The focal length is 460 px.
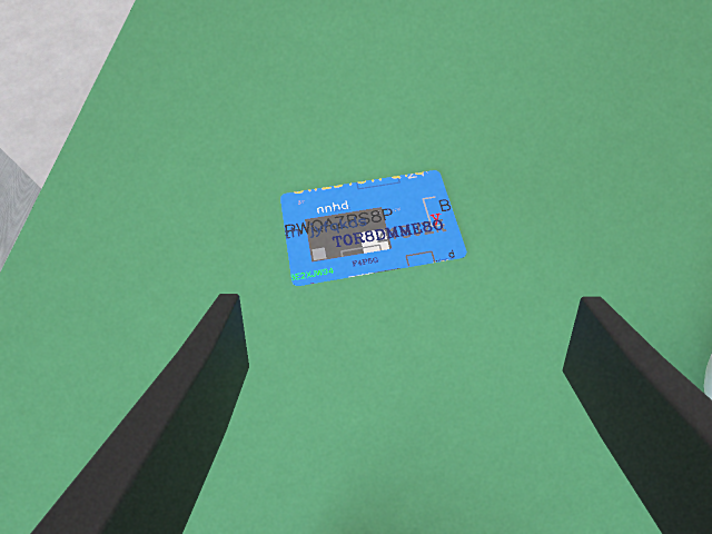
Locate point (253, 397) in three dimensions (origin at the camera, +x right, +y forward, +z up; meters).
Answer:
(-0.044, 0.194, -0.055)

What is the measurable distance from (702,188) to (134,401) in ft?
0.973

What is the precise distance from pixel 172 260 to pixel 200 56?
0.482 feet

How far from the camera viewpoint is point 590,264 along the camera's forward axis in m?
0.222

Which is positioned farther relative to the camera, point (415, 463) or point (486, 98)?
point (486, 98)

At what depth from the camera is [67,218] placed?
0.236 m

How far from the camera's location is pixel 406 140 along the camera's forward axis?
10.15 inches

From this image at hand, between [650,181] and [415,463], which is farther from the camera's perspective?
[650,181]

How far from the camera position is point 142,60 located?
0.949 feet

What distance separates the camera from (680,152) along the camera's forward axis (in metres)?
0.252

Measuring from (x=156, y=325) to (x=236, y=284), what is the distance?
0.131 ft

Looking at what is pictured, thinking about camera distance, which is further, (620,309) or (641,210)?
(641,210)

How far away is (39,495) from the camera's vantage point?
0.583 ft

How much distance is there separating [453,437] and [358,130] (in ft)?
0.555

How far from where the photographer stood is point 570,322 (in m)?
0.208

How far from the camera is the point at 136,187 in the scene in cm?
24.4

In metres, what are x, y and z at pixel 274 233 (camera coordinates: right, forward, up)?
(-0.041, 0.231, 0.017)
